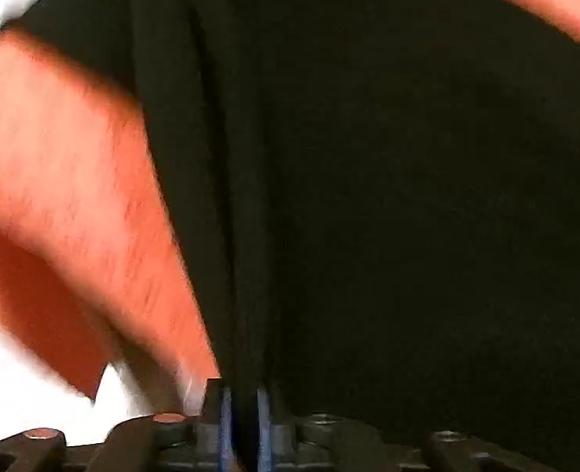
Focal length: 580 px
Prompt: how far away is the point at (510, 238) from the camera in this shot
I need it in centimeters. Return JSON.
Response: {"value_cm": 25.9}

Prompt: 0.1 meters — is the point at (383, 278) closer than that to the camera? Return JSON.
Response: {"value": false}

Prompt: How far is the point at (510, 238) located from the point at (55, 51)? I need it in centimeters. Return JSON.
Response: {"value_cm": 25.2}

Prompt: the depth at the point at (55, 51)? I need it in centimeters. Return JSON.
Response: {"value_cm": 28.9}

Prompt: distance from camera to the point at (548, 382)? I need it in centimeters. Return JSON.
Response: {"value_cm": 22.2}

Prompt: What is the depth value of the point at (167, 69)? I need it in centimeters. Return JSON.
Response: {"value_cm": 23.0}

